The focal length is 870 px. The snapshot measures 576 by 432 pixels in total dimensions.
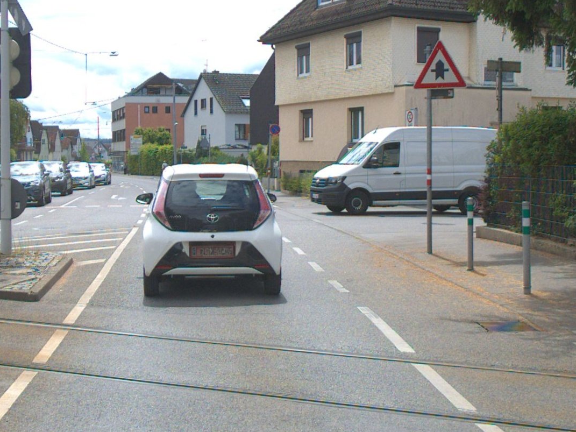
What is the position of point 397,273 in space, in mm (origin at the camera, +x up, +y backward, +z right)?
(-757, -12372, 1520)

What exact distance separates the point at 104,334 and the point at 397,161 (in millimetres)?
19261

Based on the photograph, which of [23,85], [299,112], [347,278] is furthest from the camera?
[299,112]

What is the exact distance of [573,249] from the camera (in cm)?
1263

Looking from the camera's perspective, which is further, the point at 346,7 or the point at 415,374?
the point at 346,7

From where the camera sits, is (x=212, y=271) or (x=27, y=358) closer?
(x=27, y=358)

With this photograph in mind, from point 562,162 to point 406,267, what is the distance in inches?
108

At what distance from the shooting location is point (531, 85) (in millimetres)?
37133

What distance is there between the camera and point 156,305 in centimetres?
948

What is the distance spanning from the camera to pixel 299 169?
4036 cm

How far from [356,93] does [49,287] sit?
1061 inches

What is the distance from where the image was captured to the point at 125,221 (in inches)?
890

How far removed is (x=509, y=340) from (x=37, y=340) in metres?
4.19

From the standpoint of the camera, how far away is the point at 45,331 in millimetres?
7947

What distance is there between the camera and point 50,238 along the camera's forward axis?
17269 millimetres

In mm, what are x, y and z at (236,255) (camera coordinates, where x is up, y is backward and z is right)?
(-415, -9574, -565)

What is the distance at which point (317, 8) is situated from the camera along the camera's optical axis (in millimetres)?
38704

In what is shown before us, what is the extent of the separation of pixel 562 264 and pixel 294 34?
28021 millimetres

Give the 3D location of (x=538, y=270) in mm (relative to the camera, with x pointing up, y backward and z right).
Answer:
(-675, -11889, 3286)

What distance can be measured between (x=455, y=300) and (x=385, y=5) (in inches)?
997

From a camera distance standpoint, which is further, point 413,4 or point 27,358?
point 413,4

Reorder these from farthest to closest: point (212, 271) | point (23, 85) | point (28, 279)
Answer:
point (23, 85)
point (28, 279)
point (212, 271)

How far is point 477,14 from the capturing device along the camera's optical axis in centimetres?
1508
